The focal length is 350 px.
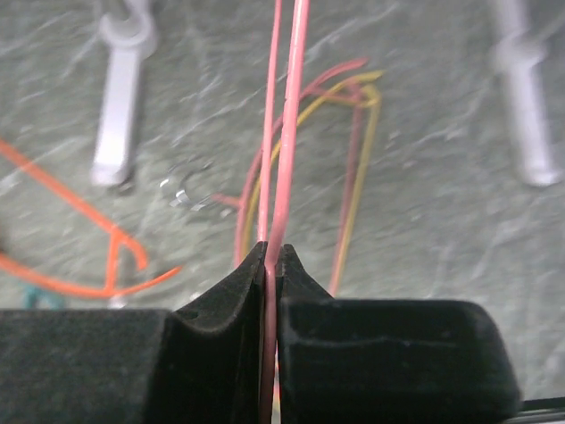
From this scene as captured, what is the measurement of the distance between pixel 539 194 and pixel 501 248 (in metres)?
0.096

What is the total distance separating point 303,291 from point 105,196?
355 mm

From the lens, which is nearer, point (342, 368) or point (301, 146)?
point (342, 368)

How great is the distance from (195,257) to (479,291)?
33.2 centimetres

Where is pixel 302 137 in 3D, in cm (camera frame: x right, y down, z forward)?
(2.4, -9.0, 42.2)

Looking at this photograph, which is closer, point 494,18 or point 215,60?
point 215,60

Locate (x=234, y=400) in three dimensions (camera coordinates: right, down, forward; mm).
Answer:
(-9, 34, 63)

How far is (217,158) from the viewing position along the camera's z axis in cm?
40.6

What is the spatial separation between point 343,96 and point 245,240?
215 millimetres

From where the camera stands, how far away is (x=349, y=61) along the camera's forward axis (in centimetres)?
44.9

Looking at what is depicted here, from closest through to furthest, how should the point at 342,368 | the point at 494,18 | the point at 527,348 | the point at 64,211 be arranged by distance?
the point at 342,368 < the point at 64,211 < the point at 527,348 < the point at 494,18

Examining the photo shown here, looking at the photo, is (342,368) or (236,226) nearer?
(342,368)

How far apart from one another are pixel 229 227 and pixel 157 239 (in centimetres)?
7.8

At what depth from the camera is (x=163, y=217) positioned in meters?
0.386

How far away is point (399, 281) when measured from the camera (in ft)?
1.314

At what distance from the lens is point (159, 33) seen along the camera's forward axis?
0.428m

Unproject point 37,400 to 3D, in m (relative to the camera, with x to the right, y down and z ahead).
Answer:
(-0.020, 0.015, 0.029)

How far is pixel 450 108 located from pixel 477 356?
1.610 feet

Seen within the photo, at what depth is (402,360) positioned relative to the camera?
0.100 ft

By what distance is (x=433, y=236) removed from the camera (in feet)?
1.362

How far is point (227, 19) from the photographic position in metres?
0.443

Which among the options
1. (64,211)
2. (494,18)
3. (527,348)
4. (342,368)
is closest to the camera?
(342,368)

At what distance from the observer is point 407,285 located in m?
0.401
